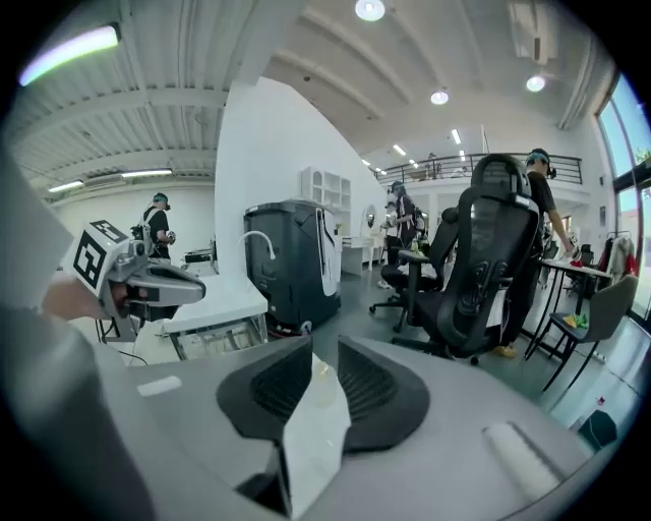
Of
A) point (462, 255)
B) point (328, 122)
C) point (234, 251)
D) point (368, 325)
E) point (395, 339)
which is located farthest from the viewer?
point (328, 122)

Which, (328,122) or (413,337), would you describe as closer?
(413,337)

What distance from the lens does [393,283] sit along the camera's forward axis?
1.217 m

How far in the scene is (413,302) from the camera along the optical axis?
71.0 cm

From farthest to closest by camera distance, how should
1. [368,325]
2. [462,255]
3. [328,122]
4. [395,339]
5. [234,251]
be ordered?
[328,122] > [368,325] > [234,251] > [395,339] > [462,255]

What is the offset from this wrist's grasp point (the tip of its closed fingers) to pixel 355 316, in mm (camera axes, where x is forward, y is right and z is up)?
(1353, 322, -524)

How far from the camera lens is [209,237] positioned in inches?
128.20

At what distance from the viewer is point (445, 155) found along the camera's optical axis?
3786 mm

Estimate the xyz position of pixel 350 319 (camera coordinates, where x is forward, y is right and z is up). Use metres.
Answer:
(1.418, 0.256, -0.580)

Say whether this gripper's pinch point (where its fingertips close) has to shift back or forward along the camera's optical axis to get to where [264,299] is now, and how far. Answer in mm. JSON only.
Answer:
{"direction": "forward", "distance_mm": 582}

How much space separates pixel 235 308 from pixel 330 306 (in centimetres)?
94.1

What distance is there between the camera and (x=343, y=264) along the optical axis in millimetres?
2998

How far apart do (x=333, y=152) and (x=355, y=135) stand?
4.022m

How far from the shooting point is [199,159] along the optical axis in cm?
206.5

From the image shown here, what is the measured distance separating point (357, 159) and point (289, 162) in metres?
1.677

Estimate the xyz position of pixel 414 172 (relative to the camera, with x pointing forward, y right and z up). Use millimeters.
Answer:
(4548, 3222, 3104)

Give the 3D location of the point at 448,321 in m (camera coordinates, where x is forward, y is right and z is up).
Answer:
(0.489, 0.498, -0.247)

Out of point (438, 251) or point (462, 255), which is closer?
point (462, 255)

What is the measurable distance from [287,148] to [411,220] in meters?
1.984

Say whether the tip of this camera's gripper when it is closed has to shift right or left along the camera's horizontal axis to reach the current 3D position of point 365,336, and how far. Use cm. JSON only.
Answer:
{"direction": "right", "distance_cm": 35.2}

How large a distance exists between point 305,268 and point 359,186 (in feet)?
8.761

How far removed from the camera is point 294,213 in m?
0.956

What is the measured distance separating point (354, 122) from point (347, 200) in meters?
4.517

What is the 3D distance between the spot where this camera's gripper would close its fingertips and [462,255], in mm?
592

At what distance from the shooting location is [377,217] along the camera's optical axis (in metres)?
3.656

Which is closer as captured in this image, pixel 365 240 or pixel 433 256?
pixel 433 256

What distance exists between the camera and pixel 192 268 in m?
1.230
